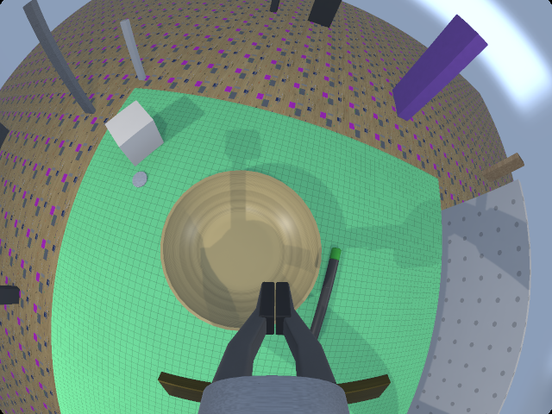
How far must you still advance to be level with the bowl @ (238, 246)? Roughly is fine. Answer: 8 centimetres
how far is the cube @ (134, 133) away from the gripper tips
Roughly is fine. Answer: 22 centimetres
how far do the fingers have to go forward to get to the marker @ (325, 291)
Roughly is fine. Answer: 6 centimetres
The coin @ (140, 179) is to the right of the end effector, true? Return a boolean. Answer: false
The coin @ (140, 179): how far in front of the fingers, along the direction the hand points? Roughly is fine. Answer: 10 centimetres
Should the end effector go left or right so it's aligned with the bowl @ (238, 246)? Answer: left
